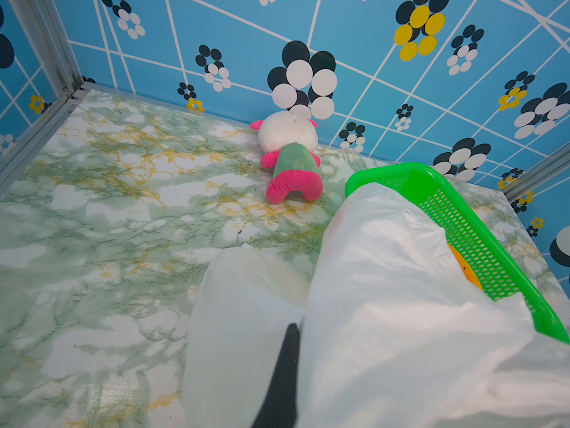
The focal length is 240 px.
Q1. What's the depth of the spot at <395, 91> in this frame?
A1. 19.7 in

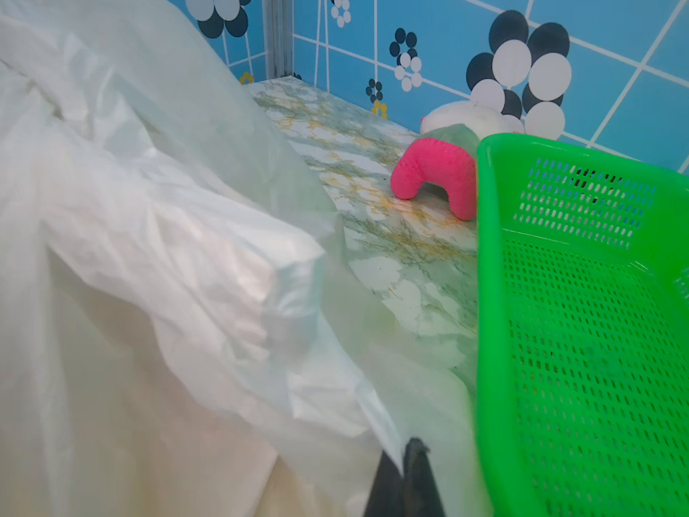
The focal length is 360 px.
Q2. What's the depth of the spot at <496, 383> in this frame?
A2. 5.7 in

